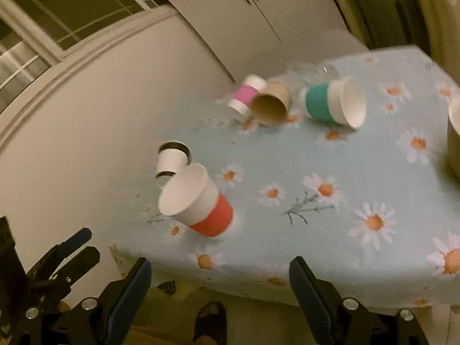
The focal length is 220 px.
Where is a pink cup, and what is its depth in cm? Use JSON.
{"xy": [190, 197], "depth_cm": 24.7}
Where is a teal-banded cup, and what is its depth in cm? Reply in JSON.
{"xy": [338, 101], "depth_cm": 22.8}
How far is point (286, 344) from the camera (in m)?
0.502
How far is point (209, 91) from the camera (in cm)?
135.7
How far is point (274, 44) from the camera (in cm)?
119.6
